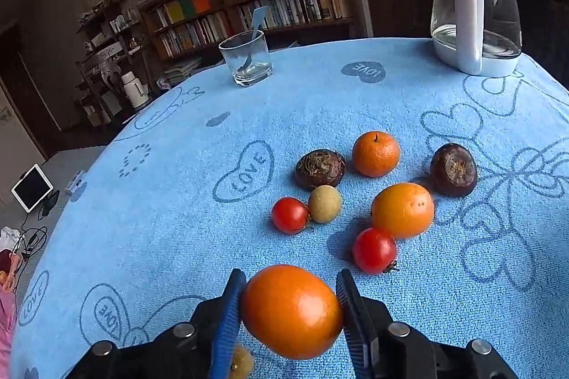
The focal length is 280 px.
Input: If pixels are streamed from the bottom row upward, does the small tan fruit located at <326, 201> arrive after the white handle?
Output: no
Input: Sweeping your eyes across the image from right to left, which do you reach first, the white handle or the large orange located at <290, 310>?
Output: the white handle
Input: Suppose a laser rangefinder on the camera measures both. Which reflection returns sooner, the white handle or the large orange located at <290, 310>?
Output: the large orange
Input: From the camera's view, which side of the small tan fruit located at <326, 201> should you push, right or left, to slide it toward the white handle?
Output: left
